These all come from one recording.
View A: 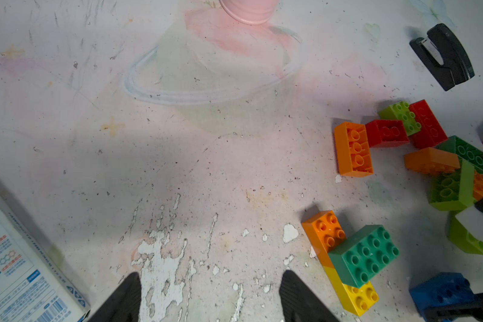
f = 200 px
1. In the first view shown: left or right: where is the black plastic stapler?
right
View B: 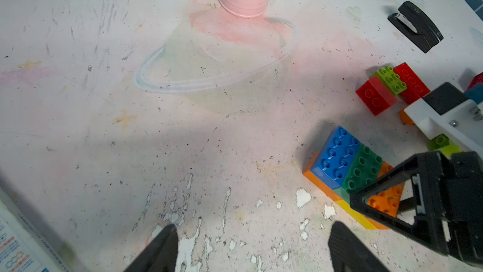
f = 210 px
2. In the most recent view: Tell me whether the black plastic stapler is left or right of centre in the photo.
right
